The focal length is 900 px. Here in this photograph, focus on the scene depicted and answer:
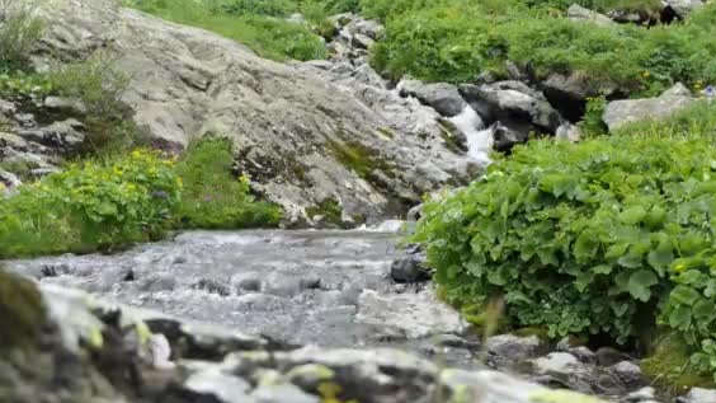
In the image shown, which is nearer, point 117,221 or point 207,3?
point 117,221

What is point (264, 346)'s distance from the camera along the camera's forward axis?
2.75 m

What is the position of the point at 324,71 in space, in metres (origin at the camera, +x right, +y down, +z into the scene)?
(-0.76, -2.93, 20.35)

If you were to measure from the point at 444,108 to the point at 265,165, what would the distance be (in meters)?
5.69

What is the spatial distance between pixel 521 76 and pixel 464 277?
44.1ft

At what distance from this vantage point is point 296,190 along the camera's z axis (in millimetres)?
14829

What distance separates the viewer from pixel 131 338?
2.50m

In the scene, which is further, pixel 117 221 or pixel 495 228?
pixel 117 221

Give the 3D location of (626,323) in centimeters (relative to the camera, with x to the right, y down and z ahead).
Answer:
(209, 95, 701)

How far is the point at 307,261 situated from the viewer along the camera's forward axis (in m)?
10.3

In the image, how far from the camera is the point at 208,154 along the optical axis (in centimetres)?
1458

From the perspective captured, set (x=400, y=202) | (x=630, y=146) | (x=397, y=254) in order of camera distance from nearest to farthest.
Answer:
(x=630, y=146), (x=397, y=254), (x=400, y=202)

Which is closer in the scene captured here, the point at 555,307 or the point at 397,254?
the point at 555,307

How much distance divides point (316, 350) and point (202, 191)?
448 inches

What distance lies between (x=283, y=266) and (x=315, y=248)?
1445mm

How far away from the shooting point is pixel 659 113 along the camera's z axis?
16460 mm

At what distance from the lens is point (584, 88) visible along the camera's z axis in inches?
768

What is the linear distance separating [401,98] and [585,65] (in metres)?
4.12

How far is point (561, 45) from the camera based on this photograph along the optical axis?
21047 millimetres

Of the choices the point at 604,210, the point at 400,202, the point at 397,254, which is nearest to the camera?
the point at 604,210

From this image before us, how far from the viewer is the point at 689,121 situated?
15.2 meters

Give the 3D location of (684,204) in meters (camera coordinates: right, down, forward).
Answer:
(2.56, 0.02, 7.03)

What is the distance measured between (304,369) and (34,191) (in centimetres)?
960
